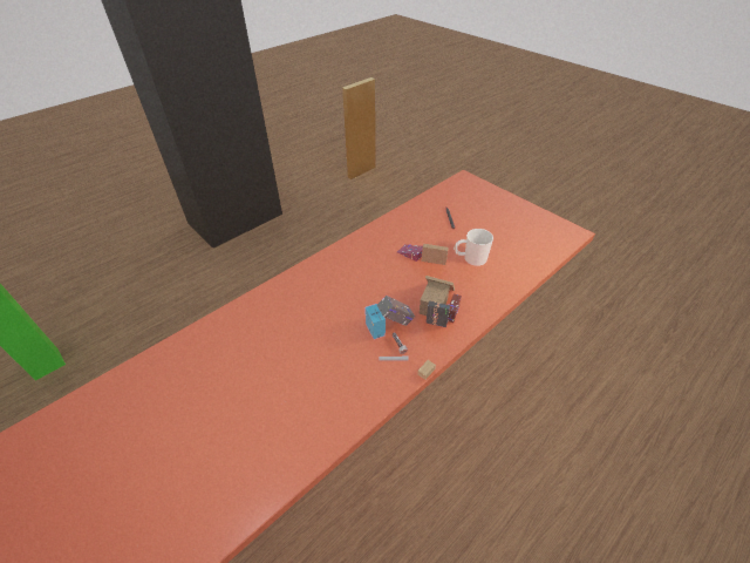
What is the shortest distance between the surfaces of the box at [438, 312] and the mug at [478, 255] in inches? 9.6 in
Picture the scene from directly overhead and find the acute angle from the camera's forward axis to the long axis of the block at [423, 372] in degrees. 41 degrees
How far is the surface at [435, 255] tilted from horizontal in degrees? 88 degrees
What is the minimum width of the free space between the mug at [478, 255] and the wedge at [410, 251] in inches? 3.4 in
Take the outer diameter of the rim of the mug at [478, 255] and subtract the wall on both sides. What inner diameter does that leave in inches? 2.9 in
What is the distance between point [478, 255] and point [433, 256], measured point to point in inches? 5.2 in
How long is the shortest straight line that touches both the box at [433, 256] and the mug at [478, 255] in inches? 0.9 in
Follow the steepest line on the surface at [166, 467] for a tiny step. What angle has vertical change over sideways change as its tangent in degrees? 0 degrees
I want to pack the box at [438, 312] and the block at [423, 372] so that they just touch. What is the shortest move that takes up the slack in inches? 4.9 in
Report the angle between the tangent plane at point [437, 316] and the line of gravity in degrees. 0 degrees
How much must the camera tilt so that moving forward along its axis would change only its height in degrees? 45 degrees
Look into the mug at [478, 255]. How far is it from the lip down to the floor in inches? 3.2 in
